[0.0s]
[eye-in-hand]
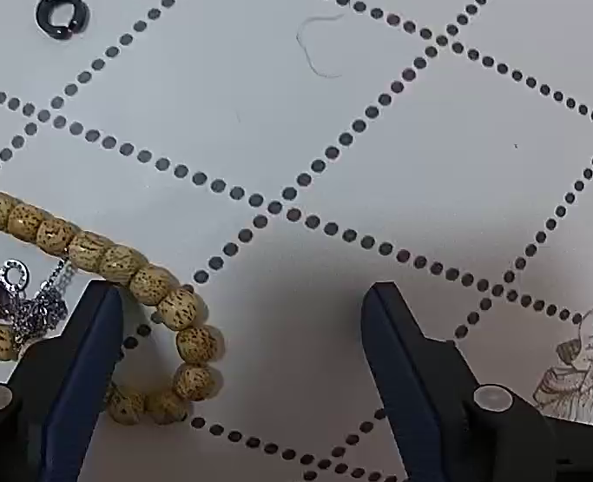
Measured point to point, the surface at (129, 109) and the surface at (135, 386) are 6.9 centimetres apart.
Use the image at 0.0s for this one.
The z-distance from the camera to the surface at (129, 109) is 12.4 centimetres.
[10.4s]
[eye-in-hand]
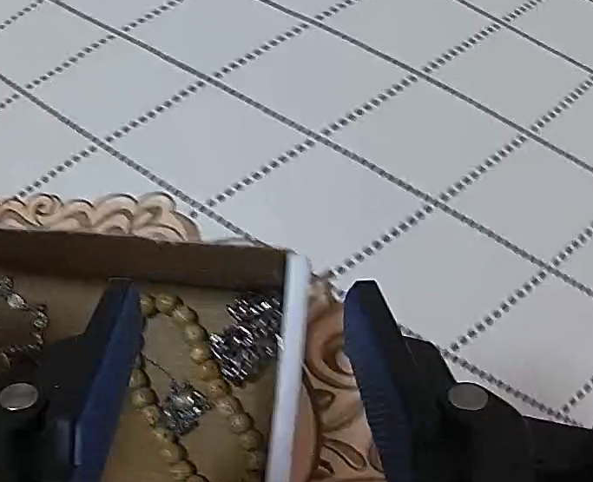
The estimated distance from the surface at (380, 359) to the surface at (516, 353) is 14.9 centimetres.
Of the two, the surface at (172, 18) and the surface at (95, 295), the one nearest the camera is the surface at (95, 295).
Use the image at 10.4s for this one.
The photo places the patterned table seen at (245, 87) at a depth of 25.5 centimetres.
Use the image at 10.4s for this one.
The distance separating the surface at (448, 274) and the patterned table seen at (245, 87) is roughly 13.2 centimetres.
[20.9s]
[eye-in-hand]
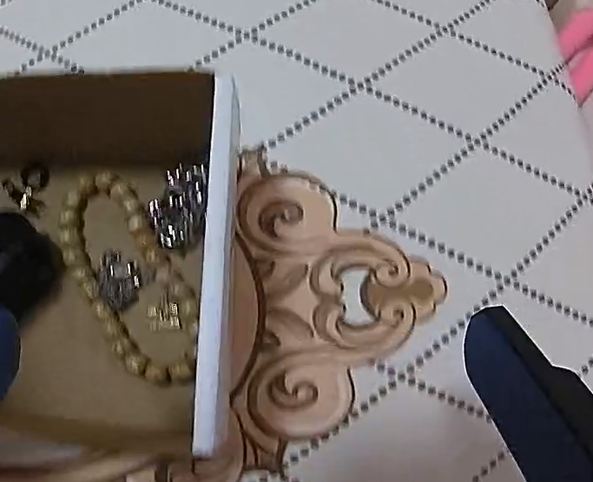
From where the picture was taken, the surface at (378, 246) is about 22.7 centimetres away.
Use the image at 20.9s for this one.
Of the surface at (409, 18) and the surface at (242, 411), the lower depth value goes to the surface at (242, 411).
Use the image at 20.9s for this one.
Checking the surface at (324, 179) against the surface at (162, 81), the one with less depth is the surface at (162, 81).
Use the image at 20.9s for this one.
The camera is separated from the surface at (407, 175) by 23.7 centimetres.
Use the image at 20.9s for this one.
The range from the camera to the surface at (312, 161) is 23.6 centimetres.
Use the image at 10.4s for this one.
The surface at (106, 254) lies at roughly 18.5 centimetres from the camera.
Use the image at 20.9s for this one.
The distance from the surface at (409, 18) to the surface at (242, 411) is 20.9 centimetres.
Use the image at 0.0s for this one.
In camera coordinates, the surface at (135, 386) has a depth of 12.6 centimetres.
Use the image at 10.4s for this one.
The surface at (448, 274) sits 23.0 centimetres from the camera.
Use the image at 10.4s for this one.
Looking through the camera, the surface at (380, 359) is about 9.9 centimetres away.
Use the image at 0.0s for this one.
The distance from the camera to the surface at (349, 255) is 13.0 centimetres.
